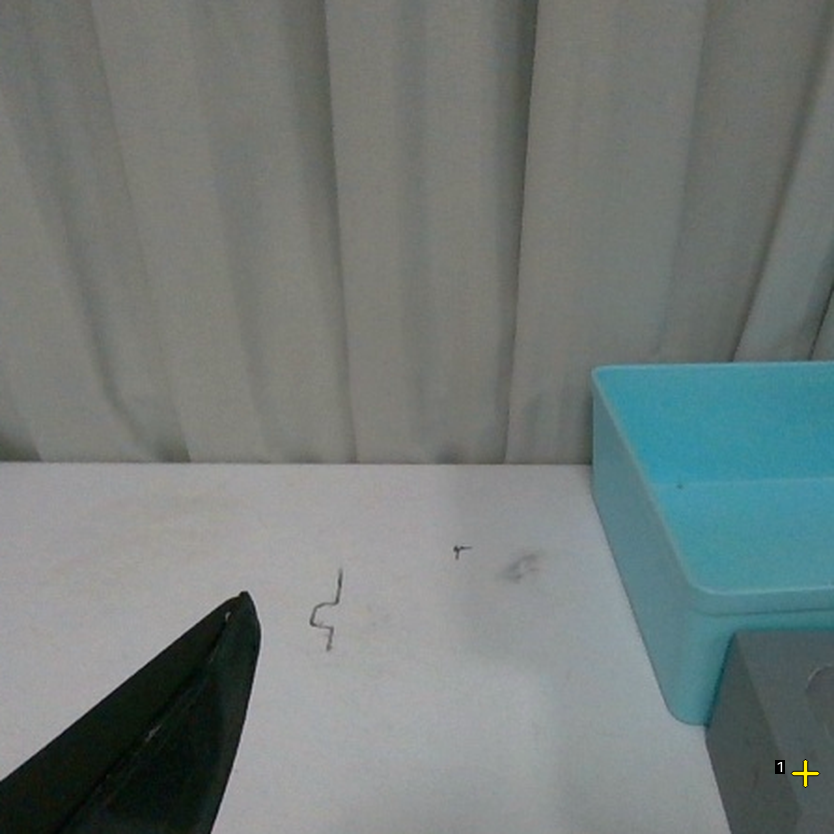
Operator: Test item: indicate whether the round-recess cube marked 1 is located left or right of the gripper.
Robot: right
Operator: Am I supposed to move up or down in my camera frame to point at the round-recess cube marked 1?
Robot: down
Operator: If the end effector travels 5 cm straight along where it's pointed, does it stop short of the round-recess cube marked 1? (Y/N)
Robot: Y.
